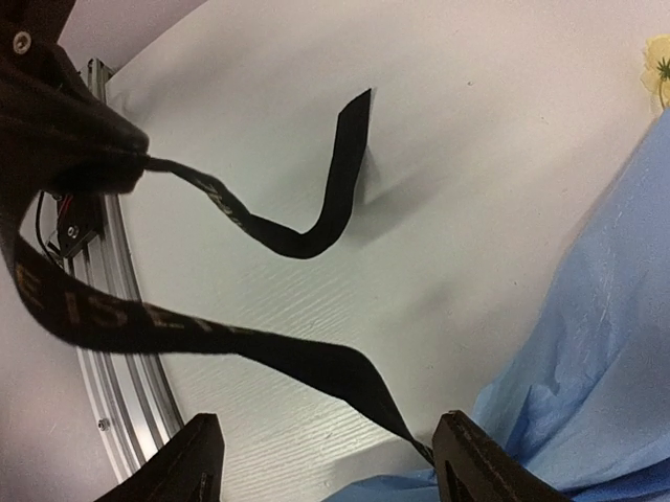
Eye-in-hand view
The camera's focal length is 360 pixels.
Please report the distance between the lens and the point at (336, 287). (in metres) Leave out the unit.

0.242

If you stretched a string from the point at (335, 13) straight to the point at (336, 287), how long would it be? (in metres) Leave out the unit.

0.270

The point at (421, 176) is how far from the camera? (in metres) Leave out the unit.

0.241

